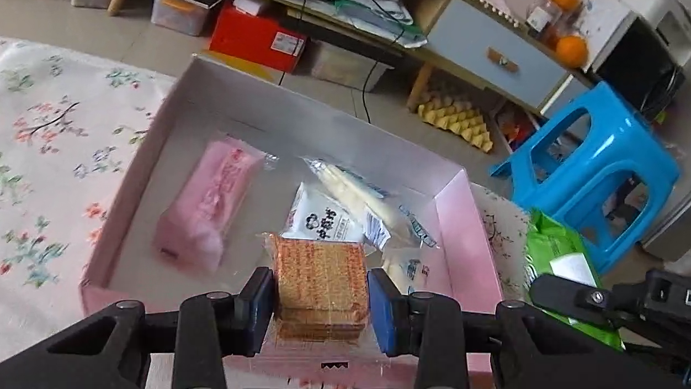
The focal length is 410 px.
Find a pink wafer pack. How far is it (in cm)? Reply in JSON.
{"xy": [192, 229], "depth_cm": 20.8}
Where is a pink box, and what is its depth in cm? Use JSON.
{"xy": [287, 124], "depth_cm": 32.2}
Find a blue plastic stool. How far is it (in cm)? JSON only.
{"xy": [618, 149], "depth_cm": 73.7}
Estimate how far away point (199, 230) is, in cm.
20.8
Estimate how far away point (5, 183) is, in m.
0.193
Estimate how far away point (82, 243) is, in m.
0.198
